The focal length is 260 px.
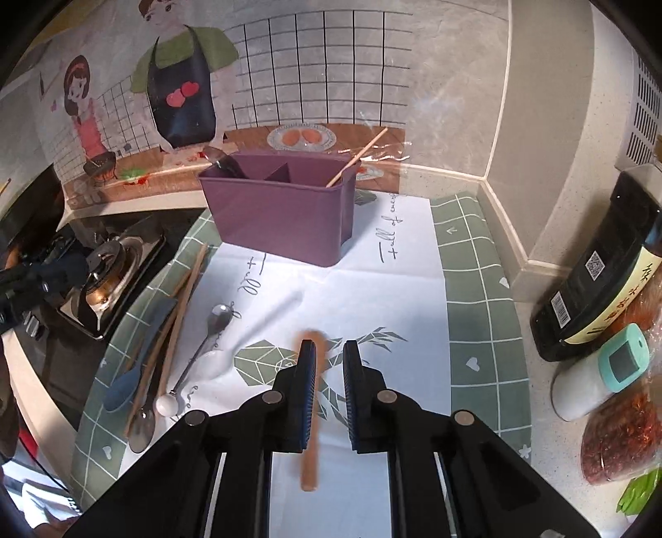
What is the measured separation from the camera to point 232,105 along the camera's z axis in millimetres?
332

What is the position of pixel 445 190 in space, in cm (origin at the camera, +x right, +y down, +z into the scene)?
(19.2, -15.0, 37.5)

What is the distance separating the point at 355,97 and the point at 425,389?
38.4 centimetres

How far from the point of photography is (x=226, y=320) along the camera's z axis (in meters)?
0.259

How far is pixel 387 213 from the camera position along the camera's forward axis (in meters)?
0.369

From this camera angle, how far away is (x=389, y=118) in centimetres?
31.9

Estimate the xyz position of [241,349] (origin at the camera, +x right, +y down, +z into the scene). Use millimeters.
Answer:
(-88, 68, 237)

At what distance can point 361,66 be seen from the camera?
0.261m

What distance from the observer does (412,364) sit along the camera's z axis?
0.718ft

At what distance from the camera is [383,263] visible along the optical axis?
30.3cm

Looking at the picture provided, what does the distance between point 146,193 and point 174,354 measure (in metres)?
0.483

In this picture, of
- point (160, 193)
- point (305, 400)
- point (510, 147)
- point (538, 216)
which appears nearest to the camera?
point (305, 400)

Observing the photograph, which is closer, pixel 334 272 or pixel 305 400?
pixel 305 400

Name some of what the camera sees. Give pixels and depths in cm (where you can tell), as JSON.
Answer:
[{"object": "gas stove", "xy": [104, 273]}, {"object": "white spoon", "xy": [211, 364], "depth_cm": 22.5}, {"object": "green-checked mat", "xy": [476, 331], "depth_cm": 22.9}, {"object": "white thermometer", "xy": [596, 373]}, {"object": "dark sauce bottle", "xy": [596, 269]}, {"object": "purple divided utensil holder", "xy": [281, 215], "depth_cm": 26.4}]

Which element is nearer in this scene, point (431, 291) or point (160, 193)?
point (431, 291)

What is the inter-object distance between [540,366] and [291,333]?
0.915 ft

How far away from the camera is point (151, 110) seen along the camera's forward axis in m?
0.331

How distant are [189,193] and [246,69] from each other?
11.35 inches
